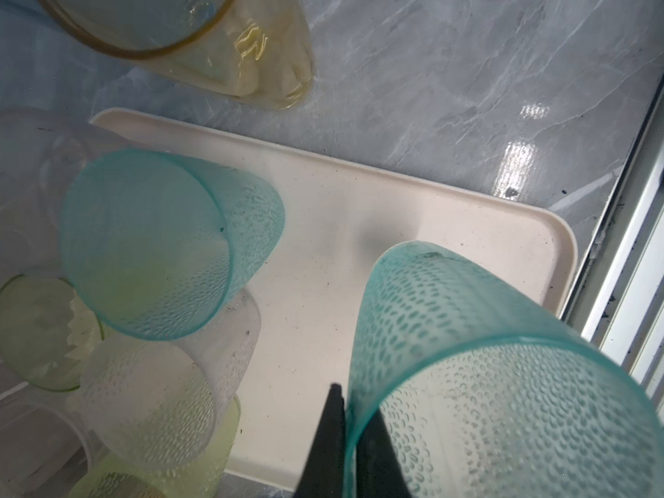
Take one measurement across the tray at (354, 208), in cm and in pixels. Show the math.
Physical span ≈ 27.5 cm
Edge pixels: (264, 482), (341, 160)
Span in the image = √((341 − 264)² + (482 − 160)²) = 331 px
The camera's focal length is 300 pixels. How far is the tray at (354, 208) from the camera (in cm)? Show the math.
Depth = focal length × physical span ÷ span in the image = 300 × 27.5 ÷ 331 = 24.9 cm
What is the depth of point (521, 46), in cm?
21.1
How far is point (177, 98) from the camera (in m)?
0.236
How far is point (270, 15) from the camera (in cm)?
11.5
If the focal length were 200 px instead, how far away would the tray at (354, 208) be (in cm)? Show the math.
Depth = focal length × physical span ÷ span in the image = 200 × 27.5 ÷ 331 = 16.6 cm
